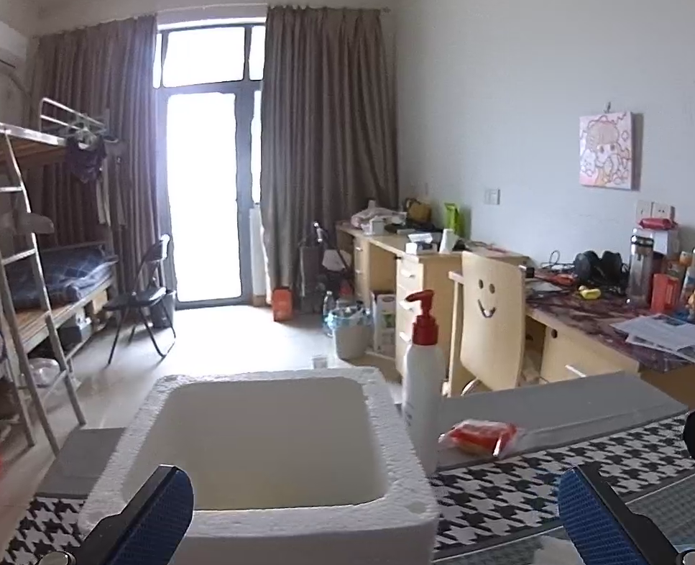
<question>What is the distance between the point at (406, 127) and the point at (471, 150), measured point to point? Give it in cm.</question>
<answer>118.6</answer>
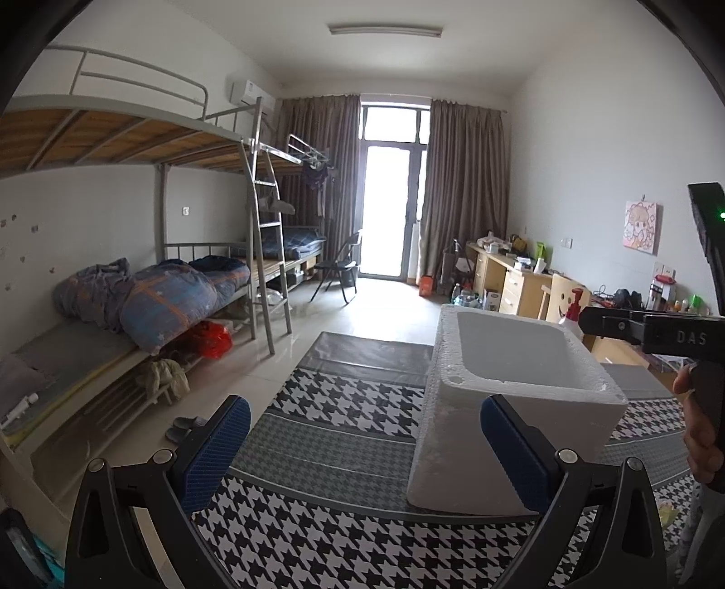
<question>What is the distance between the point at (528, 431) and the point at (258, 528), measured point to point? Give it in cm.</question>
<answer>25.4</answer>
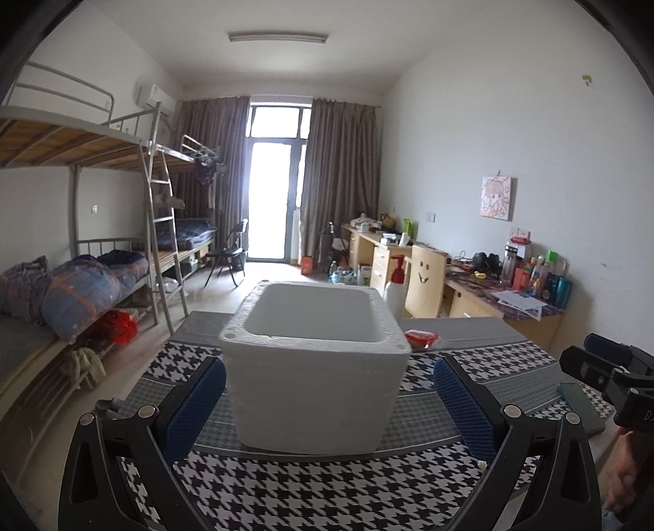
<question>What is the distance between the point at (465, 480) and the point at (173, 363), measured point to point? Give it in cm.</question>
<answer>49.2</answer>
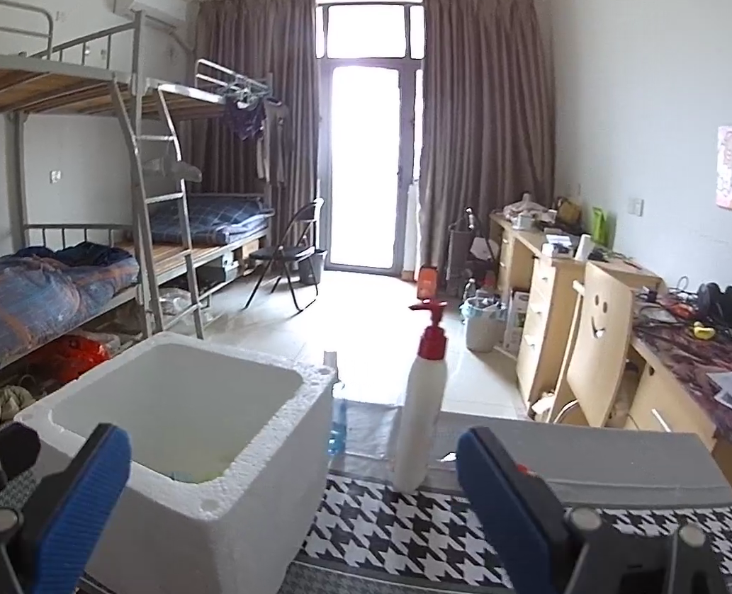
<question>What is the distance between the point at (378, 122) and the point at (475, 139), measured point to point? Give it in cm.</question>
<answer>90.0</answer>
